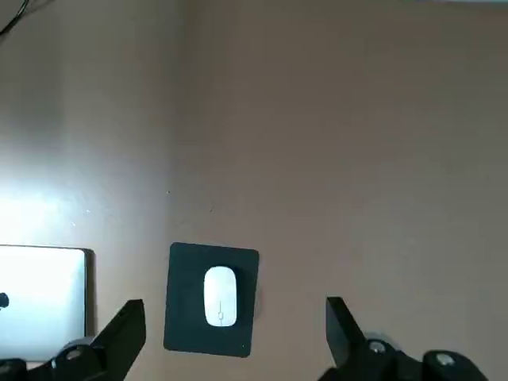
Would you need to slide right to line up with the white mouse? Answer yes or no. No.
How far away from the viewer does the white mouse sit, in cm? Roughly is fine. Around 53 cm.
